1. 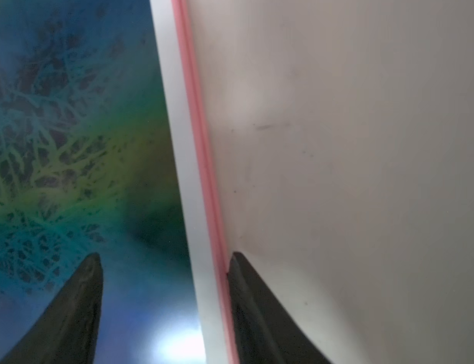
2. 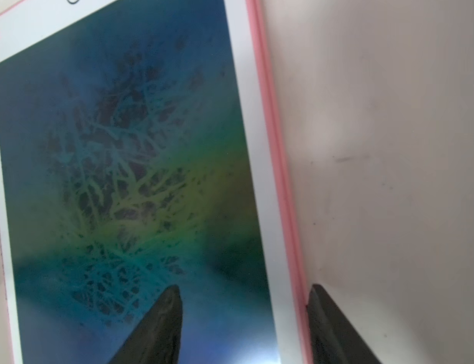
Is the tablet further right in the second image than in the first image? yes
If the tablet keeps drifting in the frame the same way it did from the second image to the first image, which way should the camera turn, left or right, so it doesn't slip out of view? left
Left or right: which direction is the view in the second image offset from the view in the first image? left
